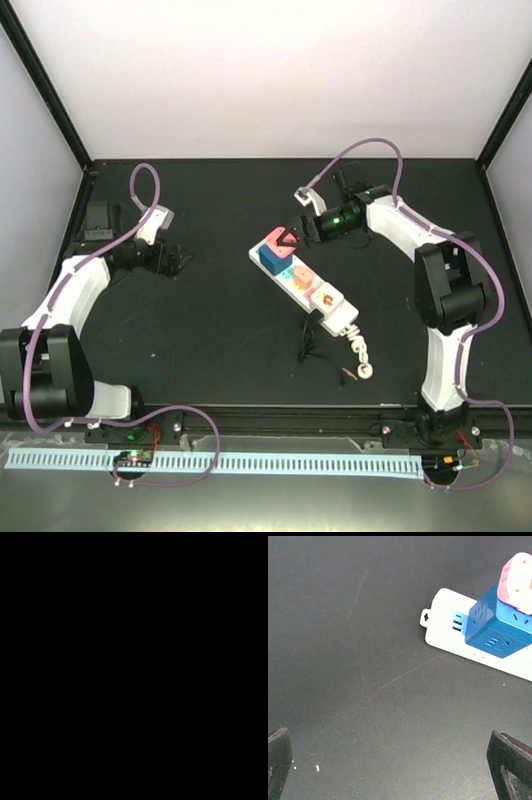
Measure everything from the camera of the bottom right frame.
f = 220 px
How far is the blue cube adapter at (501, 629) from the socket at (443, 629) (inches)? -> roughly 2.6 in
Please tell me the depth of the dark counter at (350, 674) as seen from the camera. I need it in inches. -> roughly 9.8 in
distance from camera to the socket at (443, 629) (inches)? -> roughly 10.8 in
